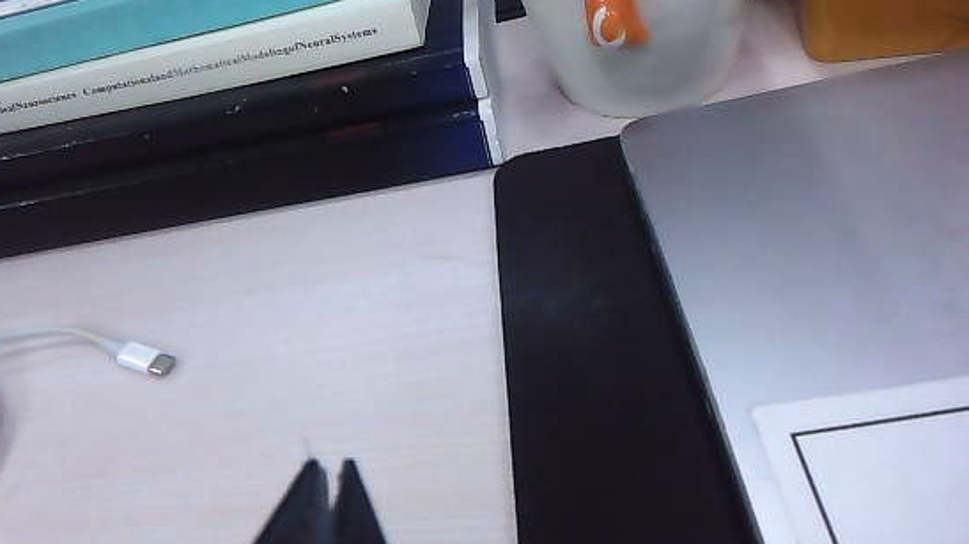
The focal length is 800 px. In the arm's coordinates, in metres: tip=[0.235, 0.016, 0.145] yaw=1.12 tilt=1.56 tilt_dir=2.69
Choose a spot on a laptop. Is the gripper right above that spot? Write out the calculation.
Laptop: pixel (826, 248)
Where the gripper would land: below the picture
Gap right in the picture ≈ 0.104 m
Gap up in the picture ≈ 0.125 m
Picture right, in the arm's axes = (cos(yaw), sin(yaw)) = (cos(1.12), sin(1.12)) = (0.436, 0.900)
Picture up, in the arm's axes = (-sin(yaw), cos(yaw)) = (-0.900, 0.436)
Move = gap right * picture right + gap up * picture up = 0.104 * (0.436, 0.900) + 0.125 * (-0.900, 0.436) = (-0.067, 0.148) m
Target = tip + move = (0.235, 0.016) + (-0.067, 0.148) = (0.168, 0.164) m
Length of the move = sqrt((-0.067)^2 + 0.148^2) = 0.162 m
Lined up (within 0.02 m)? 0.162 >= 0.02, so no
